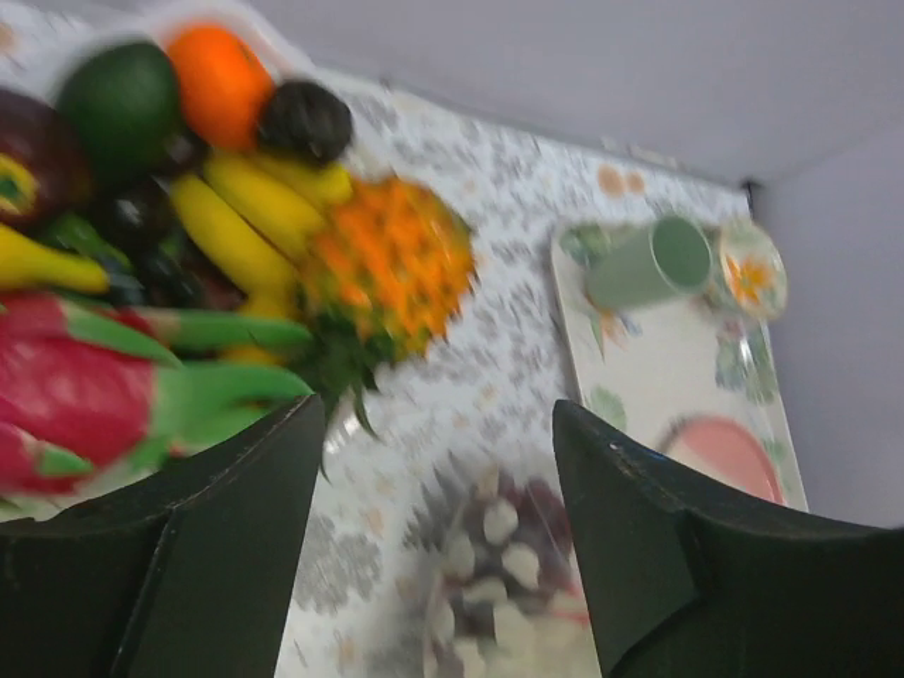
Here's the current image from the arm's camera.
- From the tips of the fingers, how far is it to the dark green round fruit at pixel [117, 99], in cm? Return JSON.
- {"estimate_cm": 26.1}
